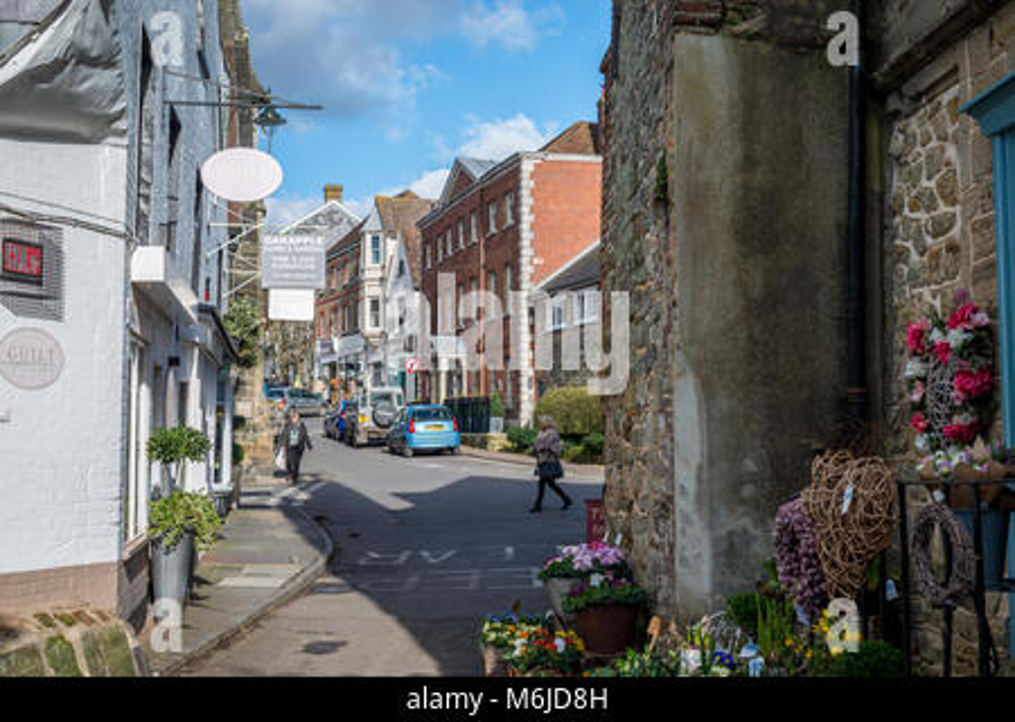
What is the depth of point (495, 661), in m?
6.695
